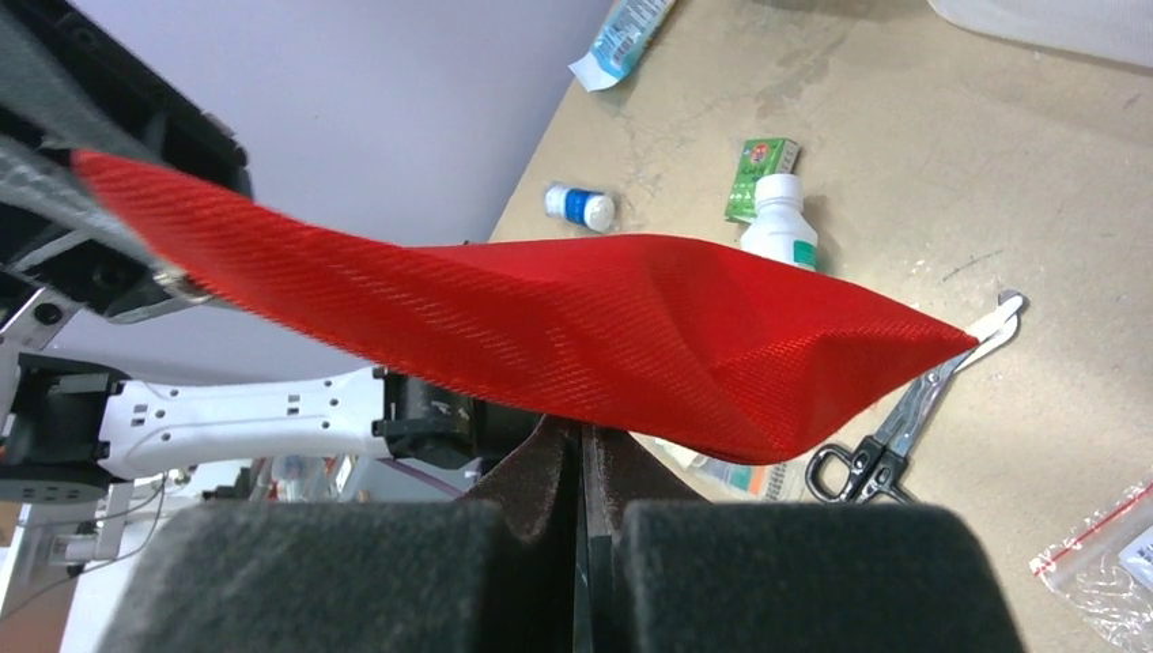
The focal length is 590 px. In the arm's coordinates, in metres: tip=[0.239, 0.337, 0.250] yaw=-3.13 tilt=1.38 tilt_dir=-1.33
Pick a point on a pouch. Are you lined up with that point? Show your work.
Pouch: at (544, 320)
Where the gripper would land if lowered vertically: (953, 478)
Gap right in the image ≈ 0.037 m, after correcting for the viewing angle (in raw pixels, the point is left of the landing spot)
Gap up in the image ≈ -0.001 m
Image right, in the arm's axes = (cos(yaw), sin(yaw)) = (cos(-3.13), sin(-3.13)) = (-1.000, -0.012)
Image up, in the arm's axes = (-sin(yaw), cos(yaw)) = (0.012, -1.000)
Move = gap right × image right + gap up × image up = 0.037 × (-1.000, -0.012) + (-0.001) × (0.012, -1.000) = (-0.037, 0.001) m
Target = tip + move = (0.239, 0.337) + (-0.037, 0.001) = (0.202, 0.338) m
Length of the move = √((-0.037)² + 0.001²) = 0.037 m
Lined up (within 0.02 m)? 0.037 ≥ 0.02, so no
